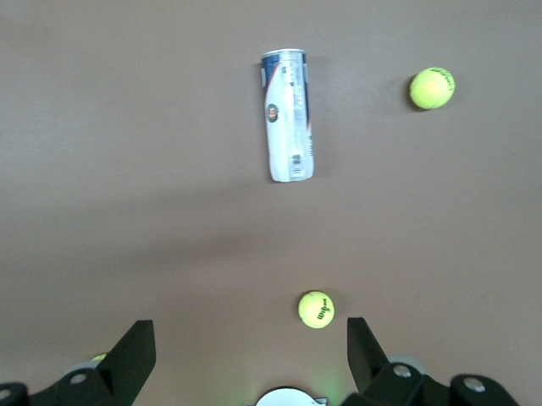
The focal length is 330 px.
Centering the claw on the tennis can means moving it 38 millimetres right and 160 millimetres up.
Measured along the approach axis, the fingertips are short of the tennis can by 385 millimetres.
